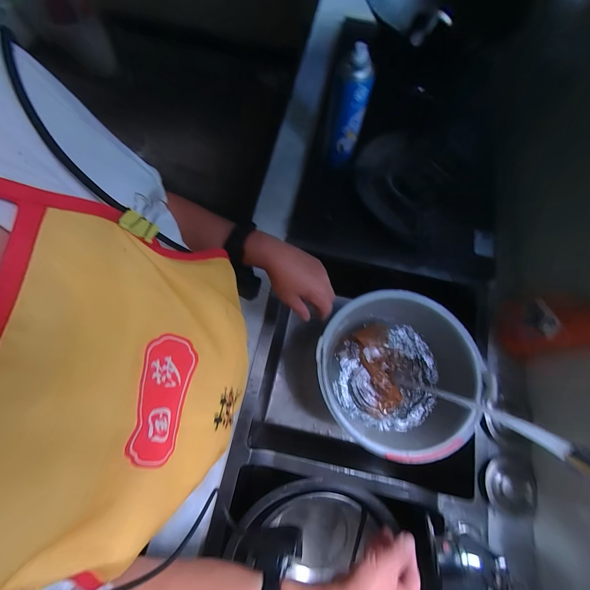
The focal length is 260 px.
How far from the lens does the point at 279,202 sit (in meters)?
0.587

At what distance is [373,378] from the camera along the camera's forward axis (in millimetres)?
559

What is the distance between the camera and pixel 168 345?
197mm

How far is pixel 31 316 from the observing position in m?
0.126

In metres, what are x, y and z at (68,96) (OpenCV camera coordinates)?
(-0.166, -0.145, 0.193)

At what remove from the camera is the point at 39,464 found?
126mm

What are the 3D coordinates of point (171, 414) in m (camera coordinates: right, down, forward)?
(-0.092, 0.088, 0.196)

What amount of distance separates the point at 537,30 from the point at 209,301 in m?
0.813

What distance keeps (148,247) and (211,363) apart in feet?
0.347

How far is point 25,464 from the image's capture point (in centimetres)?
12.2

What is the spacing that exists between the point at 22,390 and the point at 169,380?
83mm

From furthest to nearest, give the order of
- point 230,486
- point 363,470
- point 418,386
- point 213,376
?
point 418,386, point 363,470, point 230,486, point 213,376

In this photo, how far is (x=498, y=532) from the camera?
416 millimetres

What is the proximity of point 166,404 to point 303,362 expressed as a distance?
19.76 inches

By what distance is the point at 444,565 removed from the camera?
0.353 metres

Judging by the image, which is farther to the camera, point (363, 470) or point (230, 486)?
point (363, 470)

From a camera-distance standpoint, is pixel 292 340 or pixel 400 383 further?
pixel 292 340

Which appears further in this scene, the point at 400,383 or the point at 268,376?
the point at 268,376

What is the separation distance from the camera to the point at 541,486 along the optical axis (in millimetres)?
421

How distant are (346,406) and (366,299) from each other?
0.746ft

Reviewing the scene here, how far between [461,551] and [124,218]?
21.87 inches

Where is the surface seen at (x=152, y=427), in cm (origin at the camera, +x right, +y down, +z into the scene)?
(-9.4, 8.8, 17.6)

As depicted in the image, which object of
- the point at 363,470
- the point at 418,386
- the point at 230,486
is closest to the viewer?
the point at 230,486
